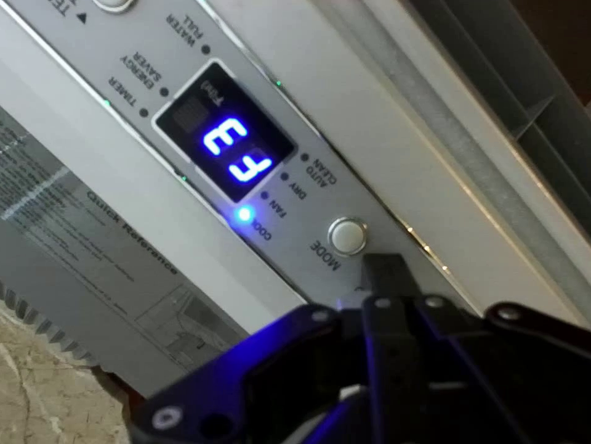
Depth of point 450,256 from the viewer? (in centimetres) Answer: 17.3 cm.
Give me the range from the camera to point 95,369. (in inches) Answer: I'd estimate 21.6 in.
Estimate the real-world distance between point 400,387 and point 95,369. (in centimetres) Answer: About 55.2 cm, straight-line.
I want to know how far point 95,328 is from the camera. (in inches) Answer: That's 9.5 in.
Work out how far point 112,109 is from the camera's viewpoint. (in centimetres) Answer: It's 15.4 cm away.
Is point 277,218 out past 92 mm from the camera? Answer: yes
